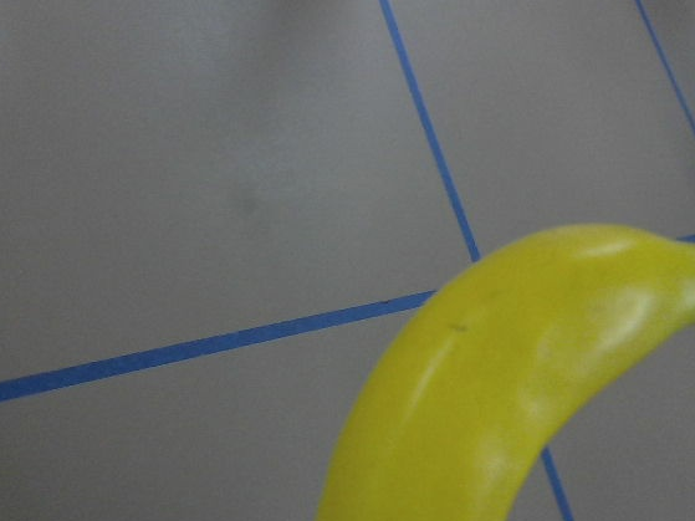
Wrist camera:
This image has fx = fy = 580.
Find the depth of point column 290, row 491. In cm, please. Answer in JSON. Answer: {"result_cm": 35.2}
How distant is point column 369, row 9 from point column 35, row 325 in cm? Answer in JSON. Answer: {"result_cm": 35.7}
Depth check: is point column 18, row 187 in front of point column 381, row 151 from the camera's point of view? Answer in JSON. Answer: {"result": true}
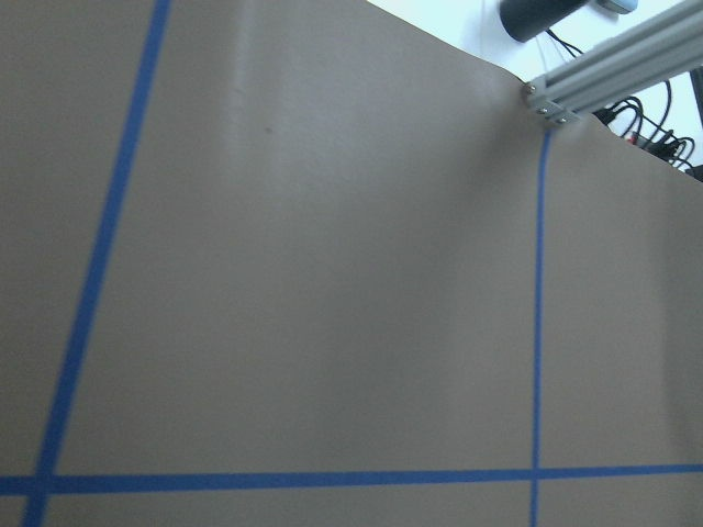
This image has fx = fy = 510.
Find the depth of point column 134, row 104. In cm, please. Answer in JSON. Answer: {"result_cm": 31.3}
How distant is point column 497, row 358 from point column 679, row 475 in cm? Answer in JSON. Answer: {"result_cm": 34.2}
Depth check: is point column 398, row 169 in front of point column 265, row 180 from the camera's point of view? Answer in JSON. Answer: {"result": false}
